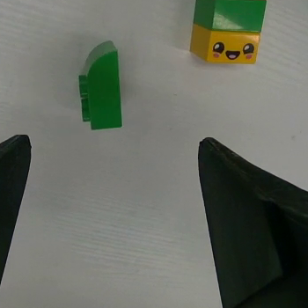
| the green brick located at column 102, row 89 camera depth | 19.7 centimetres |
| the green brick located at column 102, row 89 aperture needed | 2.4 centimetres |
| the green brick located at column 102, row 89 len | 5.1 centimetres |
